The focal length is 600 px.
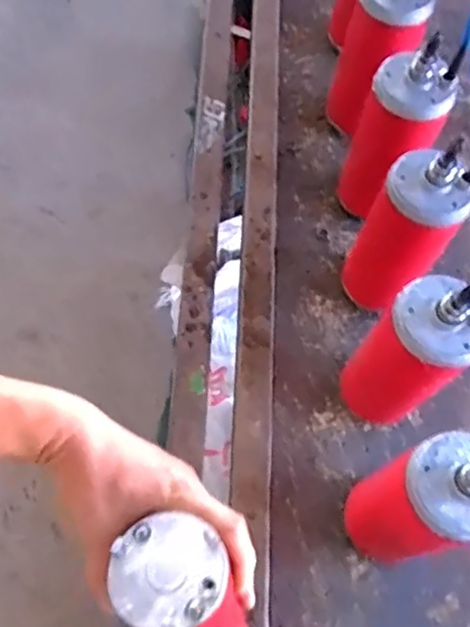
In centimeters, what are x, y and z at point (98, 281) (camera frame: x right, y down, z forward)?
(-35.8, -8.2, 156.9)

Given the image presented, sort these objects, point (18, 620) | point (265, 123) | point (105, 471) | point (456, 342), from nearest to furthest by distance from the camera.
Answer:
1. point (105, 471)
2. point (456, 342)
3. point (265, 123)
4. point (18, 620)

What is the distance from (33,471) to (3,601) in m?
0.267

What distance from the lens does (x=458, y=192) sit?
51.7cm

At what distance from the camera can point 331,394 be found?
0.611 m

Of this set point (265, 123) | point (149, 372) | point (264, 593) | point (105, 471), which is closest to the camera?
point (105, 471)

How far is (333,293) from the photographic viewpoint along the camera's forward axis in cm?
65.9

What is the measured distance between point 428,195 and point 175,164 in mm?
1180

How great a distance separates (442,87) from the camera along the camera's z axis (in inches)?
22.35

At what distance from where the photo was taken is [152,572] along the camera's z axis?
0.367m

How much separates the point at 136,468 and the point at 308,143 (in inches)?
19.46

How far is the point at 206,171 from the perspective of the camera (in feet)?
2.369

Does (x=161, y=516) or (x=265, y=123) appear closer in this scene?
(x=161, y=516)

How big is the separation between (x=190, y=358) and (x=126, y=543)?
262 millimetres

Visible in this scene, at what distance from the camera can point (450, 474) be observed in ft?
1.340

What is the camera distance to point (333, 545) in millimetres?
545

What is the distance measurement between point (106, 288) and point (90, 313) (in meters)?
0.077

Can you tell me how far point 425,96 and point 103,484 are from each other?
44.0 cm

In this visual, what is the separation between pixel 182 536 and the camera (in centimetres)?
38.0

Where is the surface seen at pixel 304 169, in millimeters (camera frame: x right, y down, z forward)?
(81, -170, 732)

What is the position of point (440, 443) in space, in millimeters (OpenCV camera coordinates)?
(142, 90, 418)

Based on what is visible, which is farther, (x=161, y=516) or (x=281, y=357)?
(x=281, y=357)

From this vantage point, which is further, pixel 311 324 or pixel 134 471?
pixel 311 324
